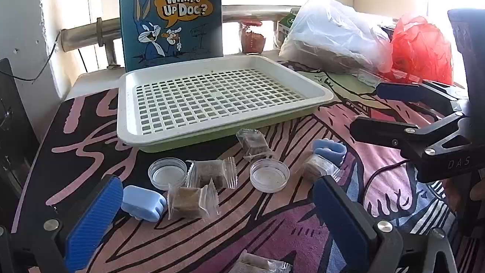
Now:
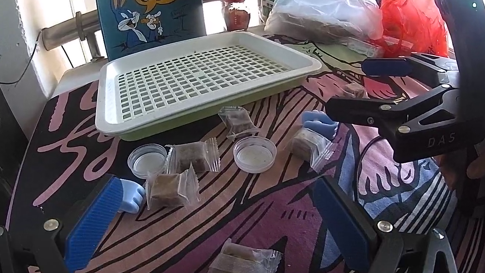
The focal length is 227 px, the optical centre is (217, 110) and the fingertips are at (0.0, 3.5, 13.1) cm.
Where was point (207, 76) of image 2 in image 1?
[224, 97]
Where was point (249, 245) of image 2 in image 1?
[264, 256]
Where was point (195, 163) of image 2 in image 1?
[215, 179]
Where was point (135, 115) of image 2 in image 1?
[154, 128]
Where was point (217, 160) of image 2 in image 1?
[234, 178]
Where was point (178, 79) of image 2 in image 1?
[196, 97]
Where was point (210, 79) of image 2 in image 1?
[228, 100]
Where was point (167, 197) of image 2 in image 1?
[187, 209]
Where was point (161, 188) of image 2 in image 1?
[182, 200]
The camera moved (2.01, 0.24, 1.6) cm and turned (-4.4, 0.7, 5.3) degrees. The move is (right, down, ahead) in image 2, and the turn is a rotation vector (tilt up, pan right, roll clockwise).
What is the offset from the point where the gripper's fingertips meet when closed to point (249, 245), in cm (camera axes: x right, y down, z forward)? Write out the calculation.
In image 1: (264, 256)
Lens distortion: too large to triangulate
Depth by eye: about 14.2 cm
Right of the camera: about 2.4 cm
Down from the camera: about 9.7 cm
Offset = (right, down, depth) - fingertips = (2.4, 9.7, 14.2) - (0.0, 3.5, 13.1) = (2.4, 6.2, 1.1) cm
Is that point where the fingertips would close? no
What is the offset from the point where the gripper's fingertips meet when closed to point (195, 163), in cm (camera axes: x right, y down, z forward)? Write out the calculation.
In image 1: (215, 179)
Lens distortion: small
With the camera's turn undone = (215, 179) rotated by (4.4, -0.7, -5.3) degrees = (218, 160)
Disparity in x = 218 - 195 = 23 px
Pixels from centre = 218 - 217 = 1 px
Depth = (focal length * move right - pixels from centre * move ahead) / disparity = (227 * 2.01 - 1 * 1.6) / 23 = (456.27 - 1.6) / 23 = 454.67 / 23 = 19.8 cm
Right of the camera = (x - centre x) * depth / focal length = (195 - 217) * 19.8 / 227 = -1.9 cm
Down from the camera = (y - centre y) * depth / focal length = (163 - 110) * 19.8 / 227 = 4.6 cm
Offset = (right, down, depth) - fingertips = (-1.9, 4.6, 19.8) - (0.0, 3.5, 13.1) = (-1.9, 1.1, 6.7) cm
Is that point where the fingertips would close? no
